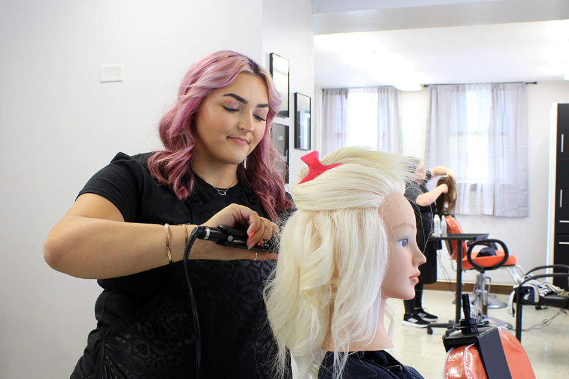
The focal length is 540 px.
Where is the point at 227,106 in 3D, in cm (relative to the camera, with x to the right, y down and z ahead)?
(-14, -20, 131)

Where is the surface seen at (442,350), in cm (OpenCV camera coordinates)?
(135, 139, 469)

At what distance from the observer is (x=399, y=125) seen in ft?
26.8

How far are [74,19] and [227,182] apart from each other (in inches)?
60.1

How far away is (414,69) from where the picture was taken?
6998mm

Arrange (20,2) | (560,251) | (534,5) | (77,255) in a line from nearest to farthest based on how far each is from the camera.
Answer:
1. (77,255)
2. (20,2)
3. (534,5)
4. (560,251)

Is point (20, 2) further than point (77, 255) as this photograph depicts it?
Yes

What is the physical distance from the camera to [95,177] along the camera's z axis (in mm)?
1172

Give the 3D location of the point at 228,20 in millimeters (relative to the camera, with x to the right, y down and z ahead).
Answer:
(-238, -713, 2275)

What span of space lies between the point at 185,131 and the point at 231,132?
0.12 meters

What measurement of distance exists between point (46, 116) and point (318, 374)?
1968 mm

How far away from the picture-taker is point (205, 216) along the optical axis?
1282mm

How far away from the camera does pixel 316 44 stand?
560 cm

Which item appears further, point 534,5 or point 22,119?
point 534,5

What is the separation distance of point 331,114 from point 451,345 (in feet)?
24.2

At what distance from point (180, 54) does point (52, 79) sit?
0.65 metres

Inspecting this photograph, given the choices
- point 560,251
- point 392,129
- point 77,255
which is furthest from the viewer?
point 392,129

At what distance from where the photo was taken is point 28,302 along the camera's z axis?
8.26 ft

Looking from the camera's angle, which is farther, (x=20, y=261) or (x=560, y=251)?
(x=560, y=251)

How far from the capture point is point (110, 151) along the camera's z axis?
2426 mm

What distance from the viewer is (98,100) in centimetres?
244

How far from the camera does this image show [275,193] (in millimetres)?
1485

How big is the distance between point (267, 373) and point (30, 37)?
202 cm
